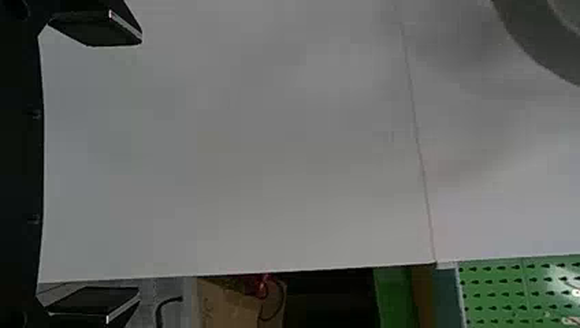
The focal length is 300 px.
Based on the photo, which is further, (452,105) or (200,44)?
(200,44)

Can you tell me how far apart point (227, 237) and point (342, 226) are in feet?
0.512

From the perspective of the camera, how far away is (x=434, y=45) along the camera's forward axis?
370 mm

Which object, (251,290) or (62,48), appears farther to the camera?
(251,290)

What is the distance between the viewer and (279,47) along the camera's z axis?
1.339 feet

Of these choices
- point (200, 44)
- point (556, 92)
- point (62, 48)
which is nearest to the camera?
point (556, 92)

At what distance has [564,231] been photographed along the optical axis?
334 millimetres

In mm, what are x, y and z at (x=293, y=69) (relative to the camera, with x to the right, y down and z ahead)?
(3, -134, 403)

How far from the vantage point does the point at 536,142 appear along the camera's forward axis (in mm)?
344

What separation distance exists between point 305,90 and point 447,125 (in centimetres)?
18.4

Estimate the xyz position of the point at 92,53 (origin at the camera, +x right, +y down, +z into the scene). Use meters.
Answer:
(-0.318, -0.181, 0.467)

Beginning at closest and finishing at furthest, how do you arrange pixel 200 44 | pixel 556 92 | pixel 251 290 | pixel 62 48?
pixel 556 92 → pixel 200 44 → pixel 62 48 → pixel 251 290

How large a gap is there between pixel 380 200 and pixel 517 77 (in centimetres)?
22.0

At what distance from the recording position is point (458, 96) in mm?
362

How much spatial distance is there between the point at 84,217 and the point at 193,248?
188 mm

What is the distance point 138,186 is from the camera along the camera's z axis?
0.435 metres

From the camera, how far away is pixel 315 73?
39.7 centimetres

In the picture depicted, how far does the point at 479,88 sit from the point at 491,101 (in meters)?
0.022

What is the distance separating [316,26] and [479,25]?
0.203 meters

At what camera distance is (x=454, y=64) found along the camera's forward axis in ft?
1.196

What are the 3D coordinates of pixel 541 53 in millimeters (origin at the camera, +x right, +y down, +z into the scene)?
(215, -97, 252)

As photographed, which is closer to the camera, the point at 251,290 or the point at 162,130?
the point at 162,130

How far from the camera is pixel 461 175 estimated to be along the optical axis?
35.6 centimetres
